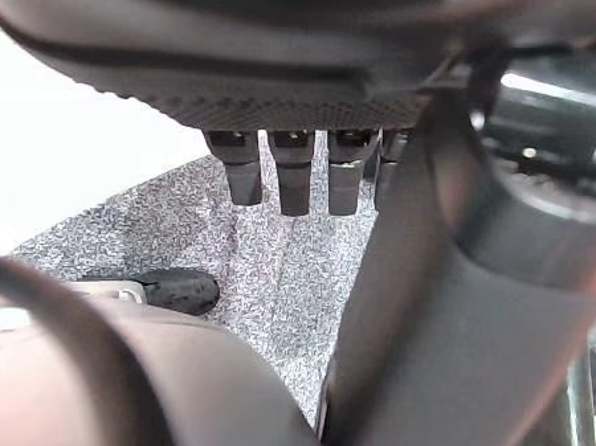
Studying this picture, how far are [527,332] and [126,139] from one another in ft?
2.02

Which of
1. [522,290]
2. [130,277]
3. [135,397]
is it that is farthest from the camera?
[130,277]

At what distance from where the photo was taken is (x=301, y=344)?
0.66 m

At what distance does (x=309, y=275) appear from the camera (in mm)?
670

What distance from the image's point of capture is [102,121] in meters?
0.58

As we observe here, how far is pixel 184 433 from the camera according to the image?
81 mm

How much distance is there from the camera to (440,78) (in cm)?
6.2

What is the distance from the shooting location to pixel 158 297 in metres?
0.56

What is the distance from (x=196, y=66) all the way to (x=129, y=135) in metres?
0.59

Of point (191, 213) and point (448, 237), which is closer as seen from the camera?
point (448, 237)

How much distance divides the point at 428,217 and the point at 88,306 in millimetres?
85

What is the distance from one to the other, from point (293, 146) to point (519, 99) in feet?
0.28

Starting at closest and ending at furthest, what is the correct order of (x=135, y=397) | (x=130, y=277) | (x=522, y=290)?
(x=522, y=290), (x=135, y=397), (x=130, y=277)

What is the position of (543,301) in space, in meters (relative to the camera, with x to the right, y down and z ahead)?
(0.039, 0.012, 0.062)

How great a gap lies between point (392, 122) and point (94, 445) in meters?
0.08

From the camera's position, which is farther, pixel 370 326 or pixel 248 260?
pixel 248 260

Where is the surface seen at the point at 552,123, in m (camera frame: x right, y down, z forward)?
(0.037, -0.014, 0.057)

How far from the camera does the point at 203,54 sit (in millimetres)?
62

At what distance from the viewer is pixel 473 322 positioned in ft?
0.22

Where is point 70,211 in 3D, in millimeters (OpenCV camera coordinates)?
(-315, -16, 568)

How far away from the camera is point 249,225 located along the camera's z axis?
2.120ft

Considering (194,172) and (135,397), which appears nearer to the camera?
(135,397)

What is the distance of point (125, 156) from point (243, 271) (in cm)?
24.3
